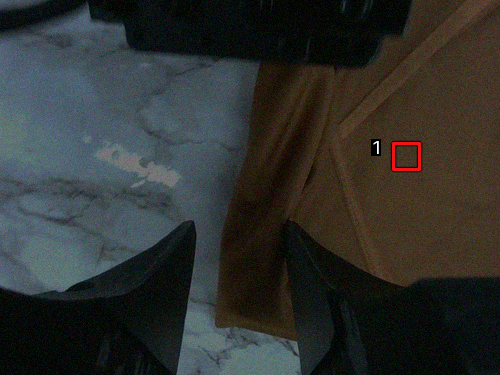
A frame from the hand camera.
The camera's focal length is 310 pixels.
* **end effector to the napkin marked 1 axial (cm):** 4.7
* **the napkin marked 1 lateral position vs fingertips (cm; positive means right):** 9.7
